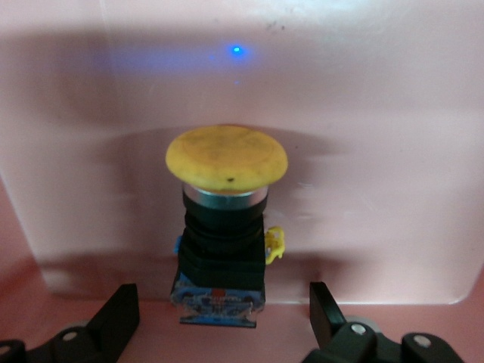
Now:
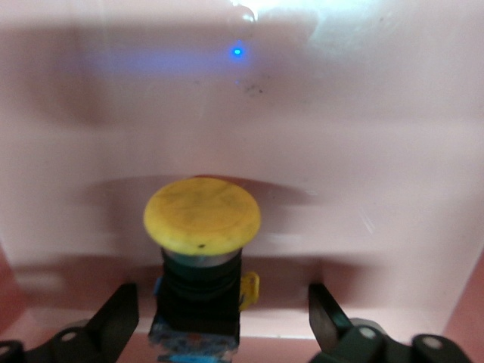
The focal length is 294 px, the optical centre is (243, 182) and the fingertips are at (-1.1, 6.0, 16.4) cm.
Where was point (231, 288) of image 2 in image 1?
[257, 237]
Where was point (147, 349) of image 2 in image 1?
[166, 319]
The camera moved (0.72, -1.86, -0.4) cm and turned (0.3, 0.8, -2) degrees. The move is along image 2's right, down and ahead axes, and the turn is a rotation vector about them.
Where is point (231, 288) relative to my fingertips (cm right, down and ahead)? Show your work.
Match in image 1: (257, 237)
Lens distortion: small
Corrected for the turn = (257, 237) rotated by (-0.3, -0.8, 2) degrees = (251, 239)
Shift in y = 239 - 288 = -49 px
Pixels from centre = 239 - 182 = 57 px
Depth = (focal length * move down - pixels from centre * move ahead) / shift = (294 * (-1.86) - 57 * (-0.4)) / (-49) = (-546.84 - (-22.8)) / (-49) = -524.04 / (-49) = 10.7 cm
Right of the camera = (x - centre x) * depth / focal length = (231 - 243) * 10.7 / 294 = -0.4 cm
Down from the camera = (y - centre y) * depth / focal length = (288 - 182) * 10.7 / 294 = 3.9 cm
From the fingertips = (right, down, depth) - fingertips = (-0.4, 3.9, 10.7) - (-1.1, 6.0, 16.4) = (0.7, -2.1, -5.7) cm
If I closed now, would that point be between the fingertips? no
